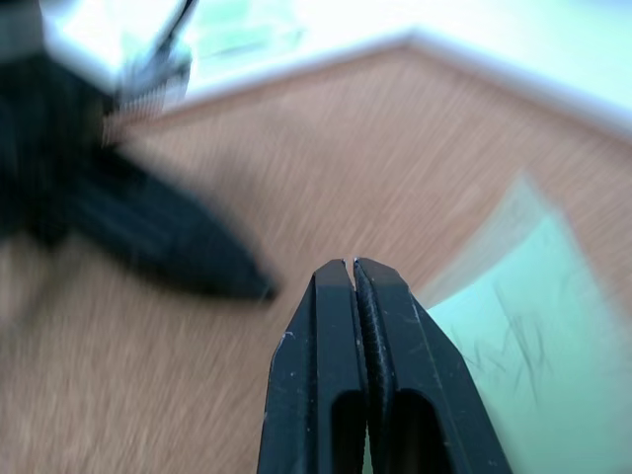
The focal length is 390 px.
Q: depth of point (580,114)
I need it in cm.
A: 22.1 cm
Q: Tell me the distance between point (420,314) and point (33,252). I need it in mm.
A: 159 mm
